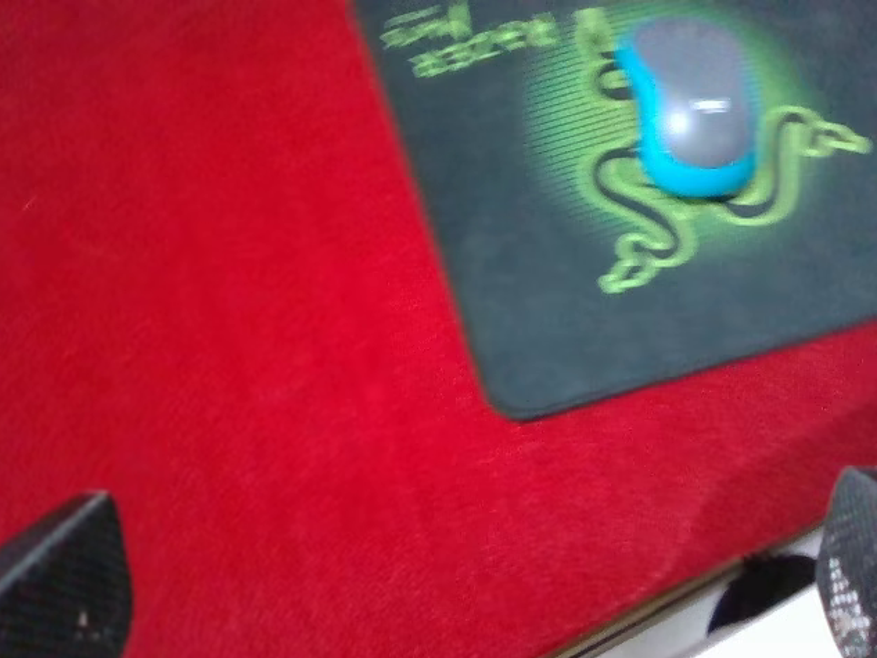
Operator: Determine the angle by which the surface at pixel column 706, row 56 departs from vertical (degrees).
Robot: 77
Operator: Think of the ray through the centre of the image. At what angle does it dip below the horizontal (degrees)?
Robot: 72
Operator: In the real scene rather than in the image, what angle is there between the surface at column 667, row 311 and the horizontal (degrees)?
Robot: 1
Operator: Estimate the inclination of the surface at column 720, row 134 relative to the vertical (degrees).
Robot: 68
